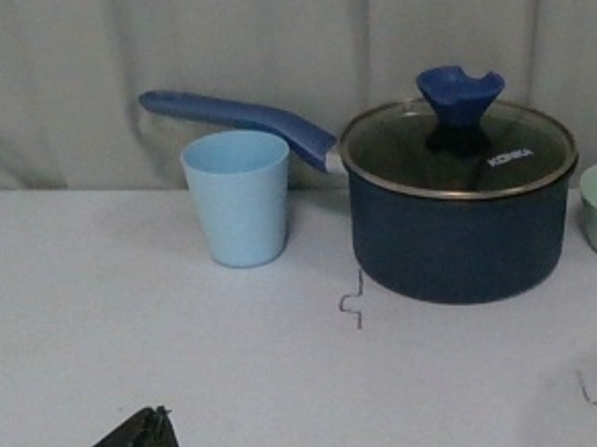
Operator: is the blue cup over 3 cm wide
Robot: Yes.
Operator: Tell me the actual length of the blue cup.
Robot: About 10.1 cm.
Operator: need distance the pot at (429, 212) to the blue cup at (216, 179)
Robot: About 14.8 cm.
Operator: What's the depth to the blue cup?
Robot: About 55.3 cm.
